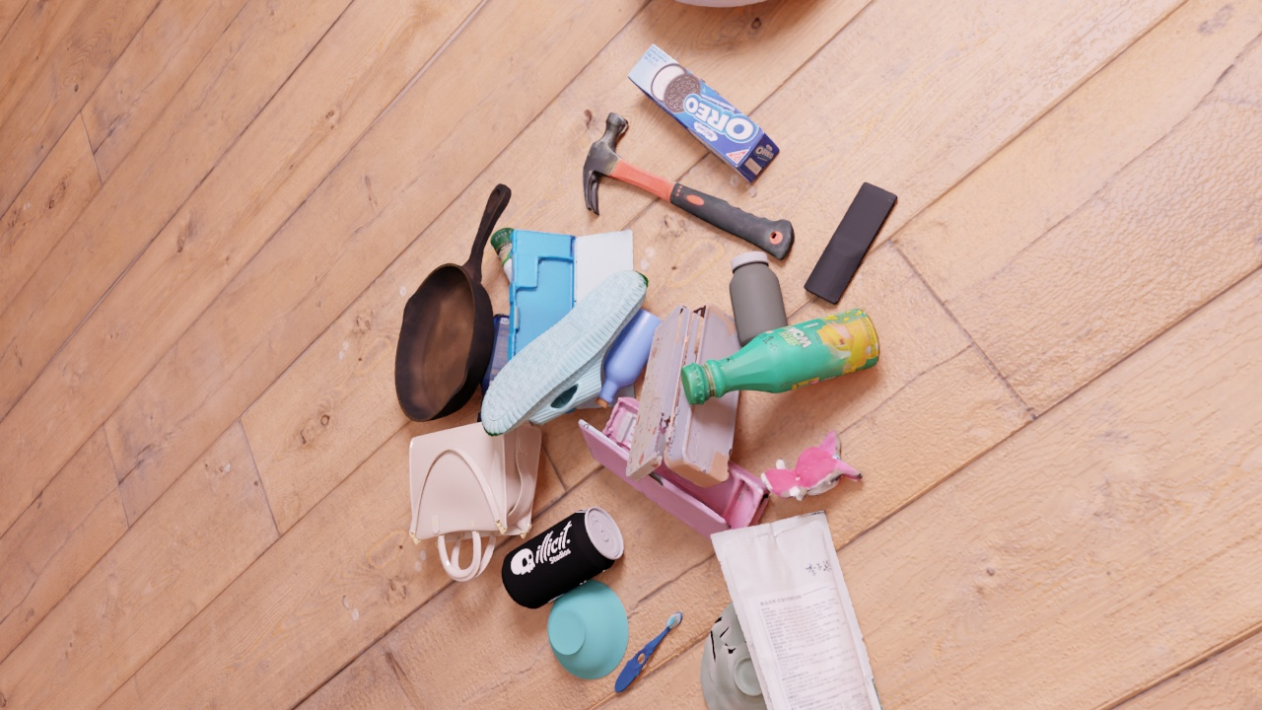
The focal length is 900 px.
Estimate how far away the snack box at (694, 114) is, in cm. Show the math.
Edge pixels: (638, 60), (768, 165)
Real size ≈ 21.1 cm
Size in the image = sqrt((768 - 638)^2 + (165 - 60)^2) = 167 px
Depth = focal length * real size / size in the image = 900 * 21.1 / 167 = 113.7 cm
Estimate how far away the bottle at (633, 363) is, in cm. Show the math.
Edge pixels: (649, 312), (602, 404)
Real size ≈ 13.1 cm
Size in the image = sqrt((649 - 602)^2 + (404 - 312)^2) = 103 px
Depth = focal length * real size / size in the image = 900 * 13.1 / 103 = 114.5 cm
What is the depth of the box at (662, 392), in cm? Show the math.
Edge pixels: (709, 305), (682, 477)
Real size ≈ 19.9 cm
Size in the image = sqrt((709 - 682)^2 + (477 - 305)^2) = 174 px
Depth = focal length * real size / size in the image = 900 * 19.9 / 174 = 102.9 cm
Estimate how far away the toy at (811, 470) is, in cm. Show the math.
Edge pixels: (763, 483), (840, 442)
Real size ≈ 9.6 cm
Size in the image = sqrt((840 - 763)^2 + (483 - 442)^2) = 87 px
Depth = focal length * real size / size in the image = 900 * 9.6 / 87 = 99.3 cm
